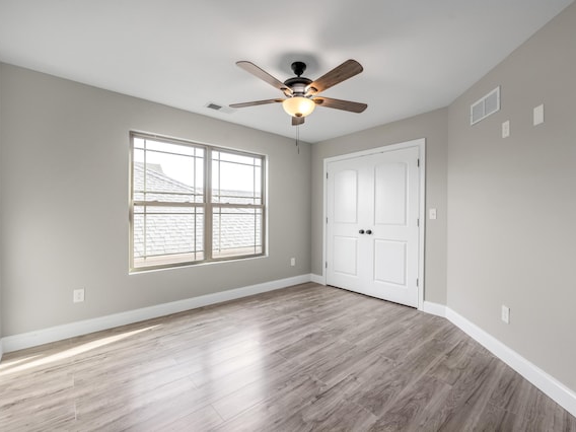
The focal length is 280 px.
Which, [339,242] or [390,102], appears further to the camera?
[339,242]

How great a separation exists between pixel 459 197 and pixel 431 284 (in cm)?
114

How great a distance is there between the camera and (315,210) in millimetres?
4913

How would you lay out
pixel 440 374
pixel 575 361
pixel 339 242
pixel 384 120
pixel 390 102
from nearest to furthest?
pixel 575 361, pixel 440 374, pixel 390 102, pixel 384 120, pixel 339 242

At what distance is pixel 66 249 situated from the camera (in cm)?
277

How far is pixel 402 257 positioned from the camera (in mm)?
3669

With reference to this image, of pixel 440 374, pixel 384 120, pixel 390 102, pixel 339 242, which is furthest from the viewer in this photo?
pixel 339 242

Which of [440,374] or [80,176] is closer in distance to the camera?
[440,374]

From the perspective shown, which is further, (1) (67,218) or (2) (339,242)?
(2) (339,242)

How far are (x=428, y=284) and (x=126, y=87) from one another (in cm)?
408

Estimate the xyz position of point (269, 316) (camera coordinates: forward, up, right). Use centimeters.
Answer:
(326, -119, -21)

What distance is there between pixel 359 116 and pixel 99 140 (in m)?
2.97

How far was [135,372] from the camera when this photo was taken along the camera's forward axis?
2.17 metres

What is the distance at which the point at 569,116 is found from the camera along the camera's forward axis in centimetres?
164

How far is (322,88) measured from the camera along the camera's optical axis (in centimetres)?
218

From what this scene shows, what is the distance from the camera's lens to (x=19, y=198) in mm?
2561

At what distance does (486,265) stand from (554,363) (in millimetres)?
893

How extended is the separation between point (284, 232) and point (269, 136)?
157 centimetres

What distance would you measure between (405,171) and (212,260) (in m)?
2.89

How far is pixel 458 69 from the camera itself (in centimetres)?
237

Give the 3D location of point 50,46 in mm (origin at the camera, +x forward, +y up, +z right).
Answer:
(2246, 1320, -1840)

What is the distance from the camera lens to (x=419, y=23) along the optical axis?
181 cm

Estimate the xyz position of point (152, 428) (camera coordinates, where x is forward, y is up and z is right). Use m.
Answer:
(1.58, -1.18, -0.75)
